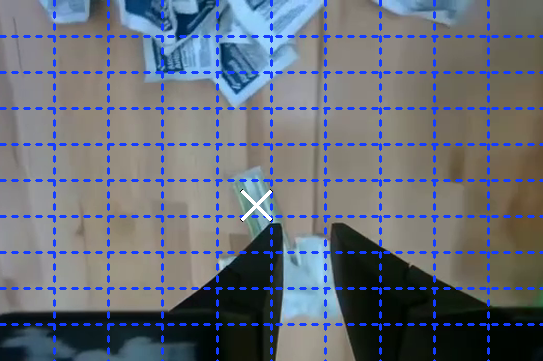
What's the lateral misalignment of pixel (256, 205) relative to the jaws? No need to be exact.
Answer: left 27 mm
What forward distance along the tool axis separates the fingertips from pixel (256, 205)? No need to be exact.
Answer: 106 mm
